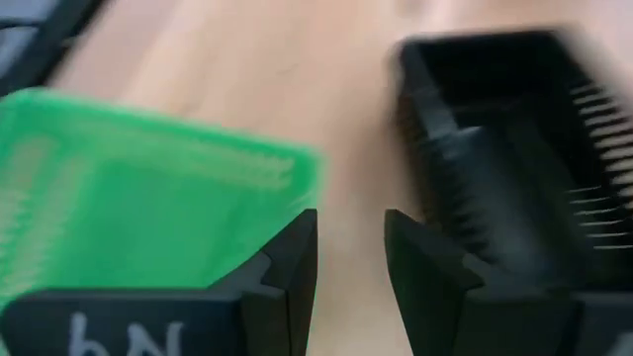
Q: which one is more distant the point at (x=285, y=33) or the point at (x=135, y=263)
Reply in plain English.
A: The point at (x=285, y=33) is deeper.
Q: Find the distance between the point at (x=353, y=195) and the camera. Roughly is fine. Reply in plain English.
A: About 218 millimeters from the camera.
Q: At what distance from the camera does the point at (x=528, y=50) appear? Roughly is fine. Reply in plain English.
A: 207 millimeters, roughly.
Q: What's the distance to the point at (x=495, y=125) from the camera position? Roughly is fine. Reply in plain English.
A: About 233 millimeters.
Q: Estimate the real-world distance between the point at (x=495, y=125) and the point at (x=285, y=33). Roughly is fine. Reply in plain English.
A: Around 175 millimeters.
